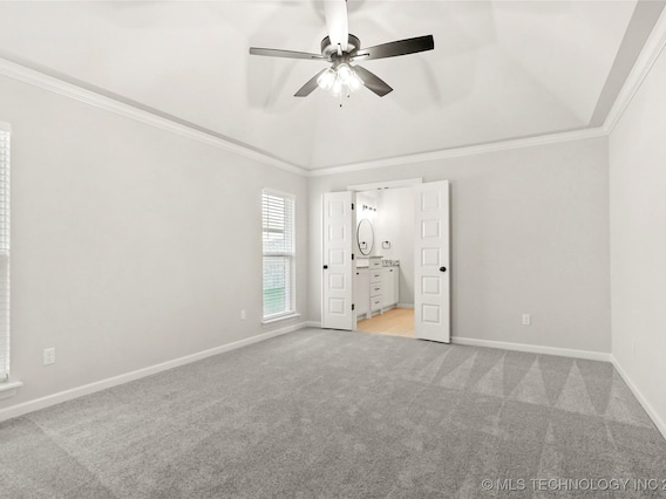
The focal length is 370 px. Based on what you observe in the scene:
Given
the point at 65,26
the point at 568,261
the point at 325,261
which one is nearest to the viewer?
the point at 65,26

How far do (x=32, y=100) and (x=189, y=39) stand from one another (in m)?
1.29

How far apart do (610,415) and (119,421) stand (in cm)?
350

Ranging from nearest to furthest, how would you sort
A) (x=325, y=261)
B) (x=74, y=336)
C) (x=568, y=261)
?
(x=74, y=336), (x=568, y=261), (x=325, y=261)

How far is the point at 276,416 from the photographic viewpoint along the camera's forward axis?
8.71ft

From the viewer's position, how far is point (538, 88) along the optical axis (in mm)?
3853

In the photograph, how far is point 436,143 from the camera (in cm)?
486

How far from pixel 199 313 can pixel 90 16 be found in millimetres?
2840

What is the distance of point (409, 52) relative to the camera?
2473mm

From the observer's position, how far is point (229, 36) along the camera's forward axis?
3.24 metres

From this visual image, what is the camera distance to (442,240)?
4.89 meters

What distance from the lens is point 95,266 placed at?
3152 millimetres

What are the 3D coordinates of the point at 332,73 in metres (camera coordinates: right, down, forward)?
(-0.01, -1.31, 2.76)

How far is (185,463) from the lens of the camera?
6.73 feet

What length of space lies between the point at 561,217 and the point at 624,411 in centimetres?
229

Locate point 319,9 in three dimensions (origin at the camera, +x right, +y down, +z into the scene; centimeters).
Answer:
(-12, -205, 318)

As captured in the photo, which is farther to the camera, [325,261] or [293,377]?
[325,261]

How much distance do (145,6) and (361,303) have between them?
511 centimetres

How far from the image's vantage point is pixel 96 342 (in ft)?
10.3

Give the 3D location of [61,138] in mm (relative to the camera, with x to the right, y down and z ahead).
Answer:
(-2193, -895, 2934)

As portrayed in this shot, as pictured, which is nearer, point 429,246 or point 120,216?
point 120,216

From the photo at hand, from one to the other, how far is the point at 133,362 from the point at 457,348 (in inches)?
143

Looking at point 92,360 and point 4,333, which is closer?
point 4,333
